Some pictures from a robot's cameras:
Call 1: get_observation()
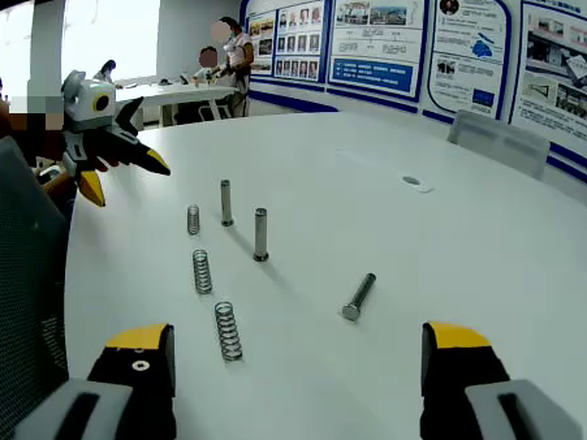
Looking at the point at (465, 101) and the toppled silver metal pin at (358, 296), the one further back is the point at (465, 101).
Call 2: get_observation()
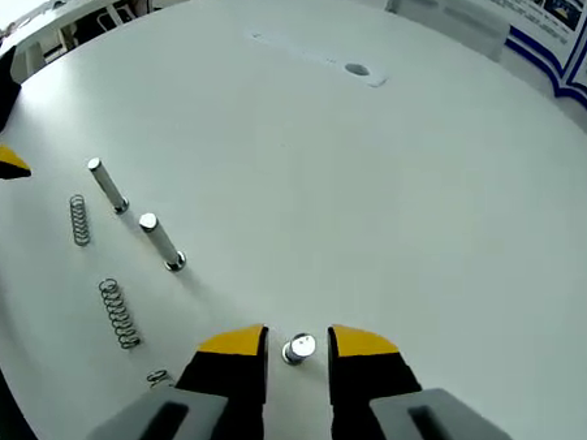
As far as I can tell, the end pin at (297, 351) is 11 centimetres from the camera.
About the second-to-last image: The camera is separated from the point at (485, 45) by 134 centimetres.
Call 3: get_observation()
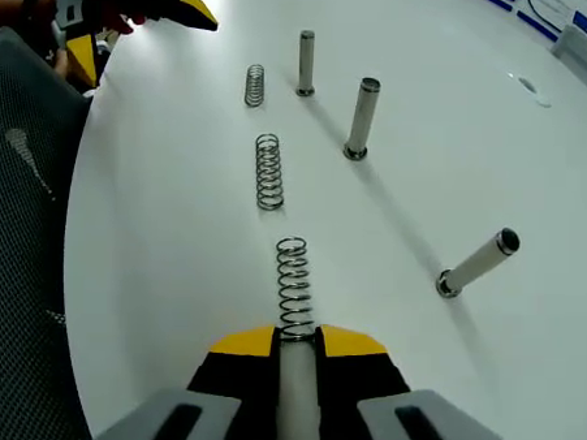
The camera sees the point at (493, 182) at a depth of 18 centimetres.
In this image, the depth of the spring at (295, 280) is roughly 14 centimetres.
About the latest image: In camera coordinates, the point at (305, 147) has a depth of 19 centimetres.
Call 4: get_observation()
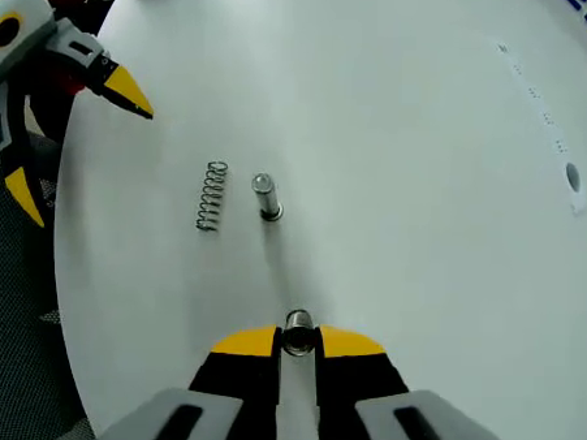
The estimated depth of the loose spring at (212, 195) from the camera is 20 centimetres.
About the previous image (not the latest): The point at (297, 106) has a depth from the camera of 21 centimetres.
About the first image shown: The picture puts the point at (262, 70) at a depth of 371 centimetres.
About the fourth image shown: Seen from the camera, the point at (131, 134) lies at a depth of 22 centimetres.
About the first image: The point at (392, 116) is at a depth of 230 centimetres.
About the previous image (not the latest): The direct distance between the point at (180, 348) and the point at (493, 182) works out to 24 centimetres.
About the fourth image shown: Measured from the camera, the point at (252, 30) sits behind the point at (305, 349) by 13 centimetres.
